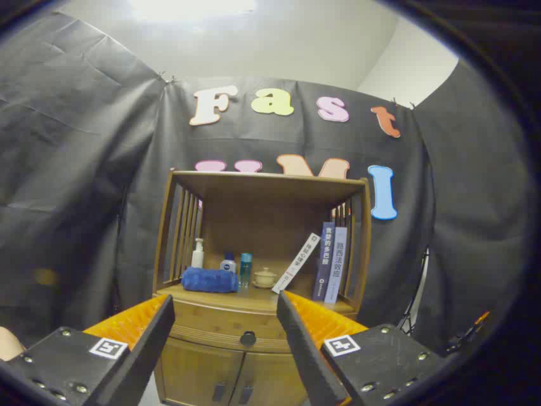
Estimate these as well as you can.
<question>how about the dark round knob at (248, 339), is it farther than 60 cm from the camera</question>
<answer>No</answer>
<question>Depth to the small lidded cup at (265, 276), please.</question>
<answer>Approximately 68.4 cm</answer>
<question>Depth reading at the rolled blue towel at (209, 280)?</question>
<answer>Approximately 53.6 cm</answer>
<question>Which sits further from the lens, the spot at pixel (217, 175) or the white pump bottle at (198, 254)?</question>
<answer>The white pump bottle at (198, 254)</answer>
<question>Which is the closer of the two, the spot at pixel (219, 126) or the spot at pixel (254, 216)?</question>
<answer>The spot at pixel (254, 216)</answer>
